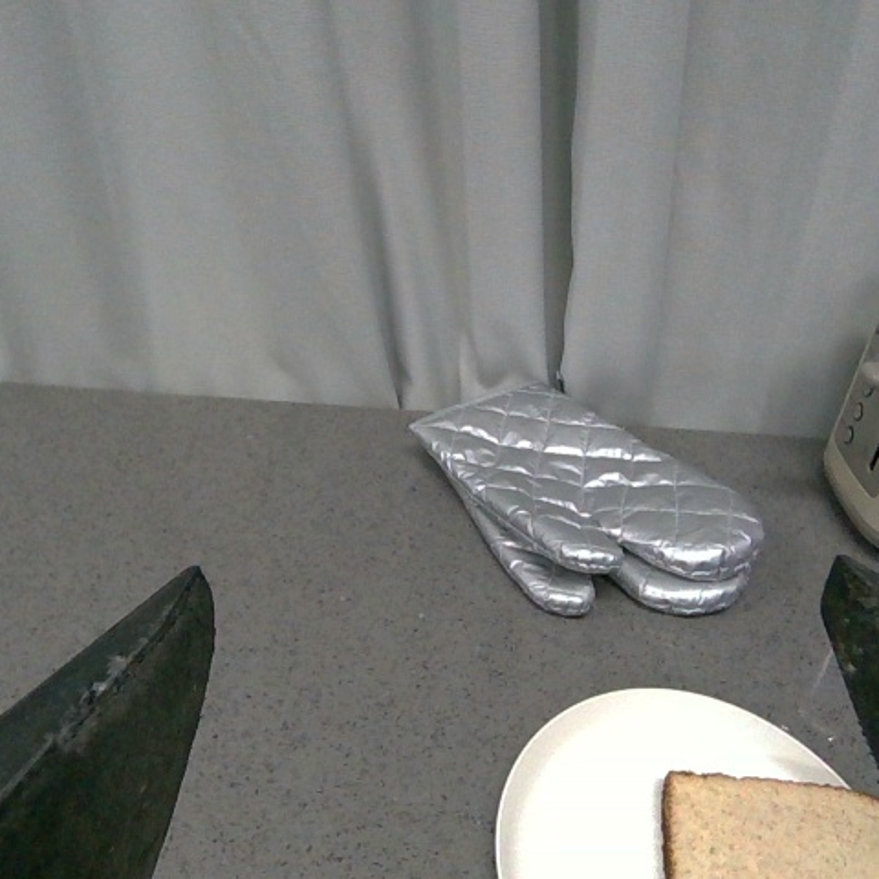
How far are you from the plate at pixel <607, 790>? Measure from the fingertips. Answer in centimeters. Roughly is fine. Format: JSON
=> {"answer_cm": 33}
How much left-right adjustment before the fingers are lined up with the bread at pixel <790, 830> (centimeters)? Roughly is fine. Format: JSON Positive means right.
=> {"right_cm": 16}
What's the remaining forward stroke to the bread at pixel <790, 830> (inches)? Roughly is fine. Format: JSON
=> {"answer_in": 5}
